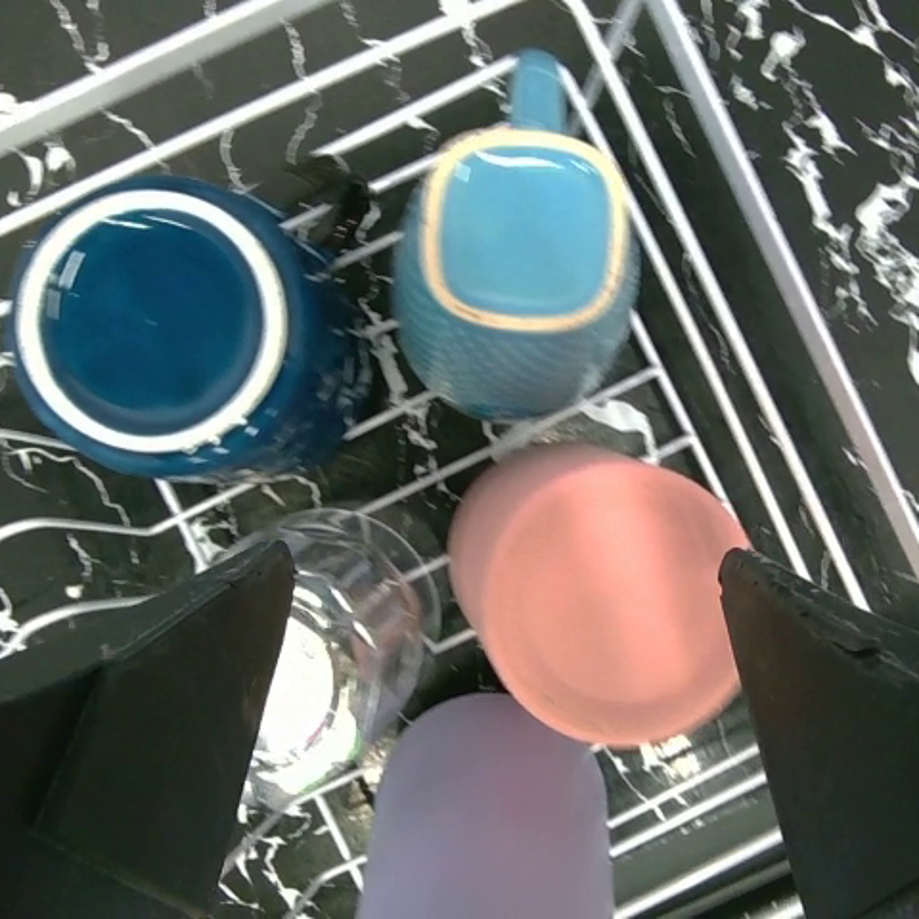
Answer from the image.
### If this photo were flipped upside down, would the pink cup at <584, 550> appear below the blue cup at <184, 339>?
no

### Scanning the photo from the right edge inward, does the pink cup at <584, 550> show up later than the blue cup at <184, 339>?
no

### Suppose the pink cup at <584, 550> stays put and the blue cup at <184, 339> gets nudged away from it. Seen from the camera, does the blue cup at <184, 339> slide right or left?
left

